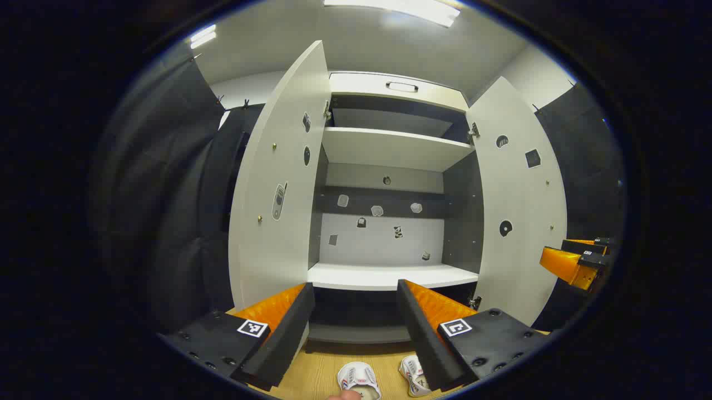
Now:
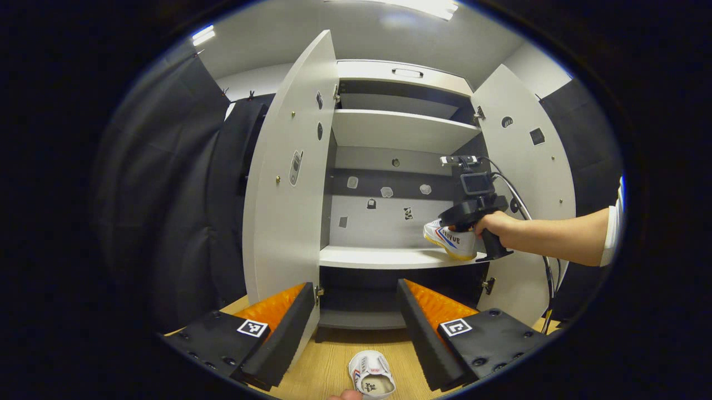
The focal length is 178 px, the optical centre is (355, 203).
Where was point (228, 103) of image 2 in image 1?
[223, 111]
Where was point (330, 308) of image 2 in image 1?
[318, 322]
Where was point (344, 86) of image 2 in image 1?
[336, 101]
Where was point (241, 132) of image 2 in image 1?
[233, 142]
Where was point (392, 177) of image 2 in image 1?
[383, 195]
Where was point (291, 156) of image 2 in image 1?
[274, 191]
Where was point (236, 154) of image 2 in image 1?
[229, 165]
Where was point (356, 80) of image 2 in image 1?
[348, 95]
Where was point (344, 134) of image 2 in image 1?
[335, 151]
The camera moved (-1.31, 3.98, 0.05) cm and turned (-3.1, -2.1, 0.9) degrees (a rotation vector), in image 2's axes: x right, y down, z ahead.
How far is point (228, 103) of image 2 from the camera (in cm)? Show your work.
Match in image 1: (223, 111)
Lens distortion: too large to triangulate
Depth ≈ 84.6 cm
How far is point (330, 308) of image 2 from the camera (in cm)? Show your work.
Match in image 1: (318, 322)
Lens distortion: too large to triangulate
Depth ≈ 46.9 cm
